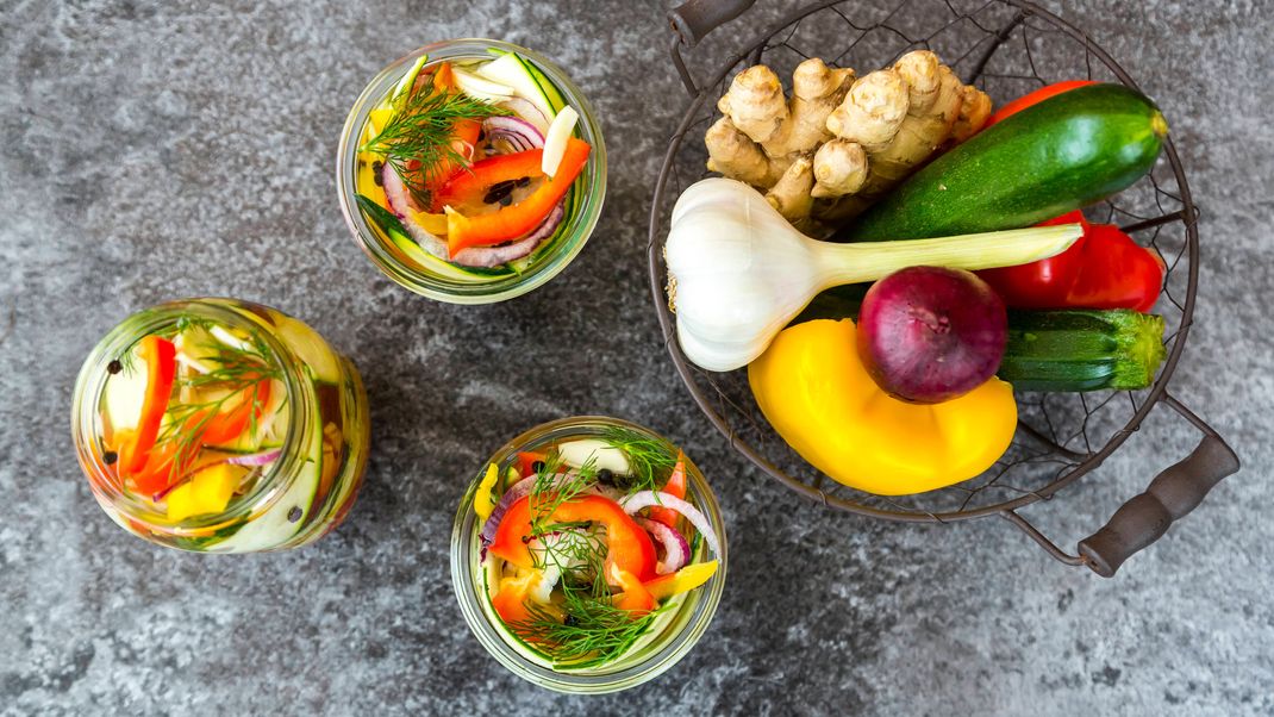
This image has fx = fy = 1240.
As the crow flies, the red bell pepper at 1085,274 to the yellow bell pepper at 873,418 is 10.7 centimeters.
The direct distance between the sliced red onion ring at 472,253 and the glass jar at 280,461 works out to 10.4 centimeters.
From where the picture was taken, the red bell pepper at 1085,274 is about 49.0 centimeters away.
The distance between the camera and the ginger root comes out to 45.3 centimeters.
Relative to the camera, the zucchini at 1054,344 sits at a depth of 46.7 centimeters.
In the real scene, the zucchini at 1054,344 and the ginger root at 840,131 are separated by 11.4 centimeters, point to point.
